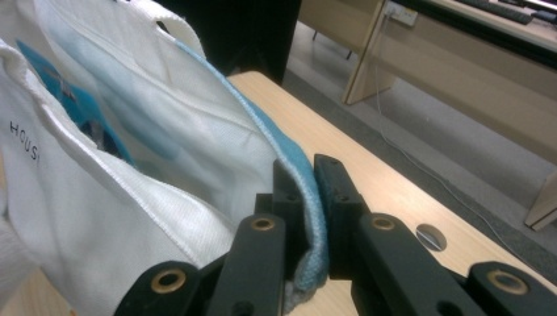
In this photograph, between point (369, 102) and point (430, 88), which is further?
point (369, 102)

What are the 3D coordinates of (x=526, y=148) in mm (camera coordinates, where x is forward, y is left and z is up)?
(1394, -1220, 48)

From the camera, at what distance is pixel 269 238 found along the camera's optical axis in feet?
0.215

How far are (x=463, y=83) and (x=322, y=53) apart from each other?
54.89 inches

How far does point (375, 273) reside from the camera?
60mm

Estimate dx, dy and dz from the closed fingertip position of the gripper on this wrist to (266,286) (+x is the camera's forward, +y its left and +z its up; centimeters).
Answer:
(-6.0, 1.1, -1.7)

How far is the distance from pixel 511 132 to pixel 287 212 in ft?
5.809

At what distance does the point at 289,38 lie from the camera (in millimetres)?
1497

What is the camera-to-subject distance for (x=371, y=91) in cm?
210.6

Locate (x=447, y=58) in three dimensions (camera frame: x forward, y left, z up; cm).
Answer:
(148.2, -88.4, 51.8)

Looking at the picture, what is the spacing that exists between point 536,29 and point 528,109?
1.141 feet

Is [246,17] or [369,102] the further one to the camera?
[369,102]

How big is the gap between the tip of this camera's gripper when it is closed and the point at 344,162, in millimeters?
439

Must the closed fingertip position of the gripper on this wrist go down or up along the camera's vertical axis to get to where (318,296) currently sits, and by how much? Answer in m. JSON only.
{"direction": "down", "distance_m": 0.166}

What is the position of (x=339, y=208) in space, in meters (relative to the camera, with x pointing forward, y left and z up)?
(0.075, -0.016, -0.013)

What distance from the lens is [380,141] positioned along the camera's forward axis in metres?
1.701

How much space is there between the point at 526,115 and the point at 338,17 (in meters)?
1.174

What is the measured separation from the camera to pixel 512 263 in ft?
1.437

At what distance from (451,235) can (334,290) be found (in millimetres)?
231

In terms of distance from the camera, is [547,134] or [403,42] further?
[403,42]

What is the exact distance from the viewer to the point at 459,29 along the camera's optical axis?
54.26 inches

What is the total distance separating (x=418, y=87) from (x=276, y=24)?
2.947 ft

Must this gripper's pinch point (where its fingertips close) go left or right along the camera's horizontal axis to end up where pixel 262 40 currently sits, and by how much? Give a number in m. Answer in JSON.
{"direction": "left", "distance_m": 0.088}

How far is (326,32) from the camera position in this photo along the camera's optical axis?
6.473ft

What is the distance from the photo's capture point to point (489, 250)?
0.447 metres

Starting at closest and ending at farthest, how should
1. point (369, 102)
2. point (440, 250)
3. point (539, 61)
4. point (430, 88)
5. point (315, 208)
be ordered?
point (315, 208), point (440, 250), point (539, 61), point (430, 88), point (369, 102)

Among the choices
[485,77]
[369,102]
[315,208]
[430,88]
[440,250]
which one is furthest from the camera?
[369,102]
